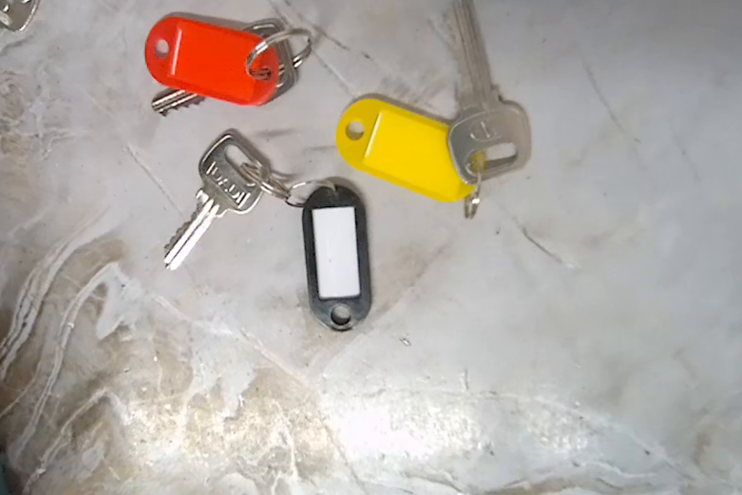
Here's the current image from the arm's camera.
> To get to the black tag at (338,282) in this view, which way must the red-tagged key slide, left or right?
Right
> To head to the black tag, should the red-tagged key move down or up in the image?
Down
